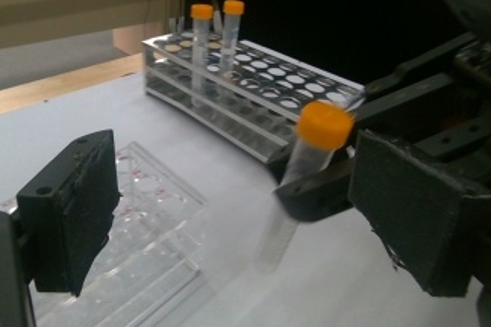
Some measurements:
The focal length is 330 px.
width of the orange cap located at x=323, y=126?
=> 2.1 cm
What distance is the orange cap located at x=323, y=126 from the camera at?
A: 24.6 cm
B: 13.1 cm
=> B: 13.1 cm
